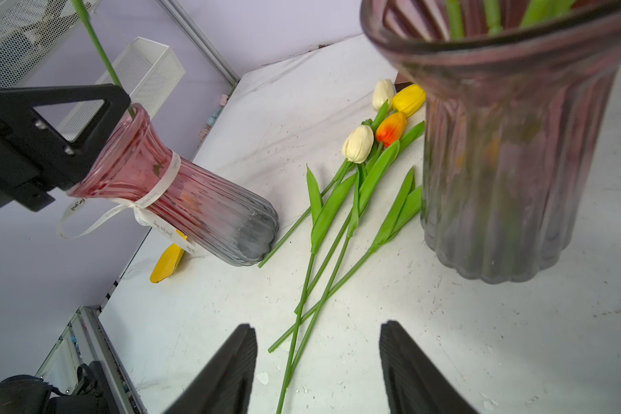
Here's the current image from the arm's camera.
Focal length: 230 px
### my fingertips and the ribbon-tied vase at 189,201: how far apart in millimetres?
226 mm

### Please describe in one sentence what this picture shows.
The picture shows a white tabletop with tulips lying on it between an upright ribbed glass vase and a tilted pink-and-grey one tied with a ribbon, beside which a black gripper is visible, while two black gripper fingers appear at the bottom edge.

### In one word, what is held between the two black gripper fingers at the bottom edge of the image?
Nothing

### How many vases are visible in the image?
There are two vases visible.

